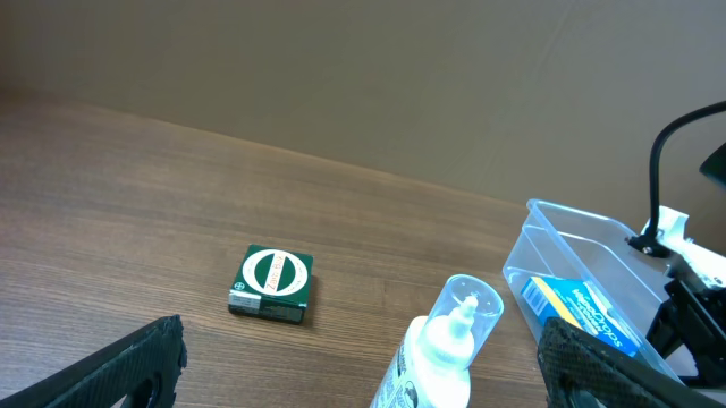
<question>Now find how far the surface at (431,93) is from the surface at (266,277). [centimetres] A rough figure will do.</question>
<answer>Approximately 39 centimetres.</answer>
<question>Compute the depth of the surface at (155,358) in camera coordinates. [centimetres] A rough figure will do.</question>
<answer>It's 8 centimetres away.</answer>
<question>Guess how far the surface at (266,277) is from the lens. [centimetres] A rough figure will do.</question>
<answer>31 centimetres, roughly.</answer>
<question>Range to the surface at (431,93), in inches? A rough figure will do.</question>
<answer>Roughly 22 inches from the viewpoint.</answer>
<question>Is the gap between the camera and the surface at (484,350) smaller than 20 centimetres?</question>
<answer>No.</answer>
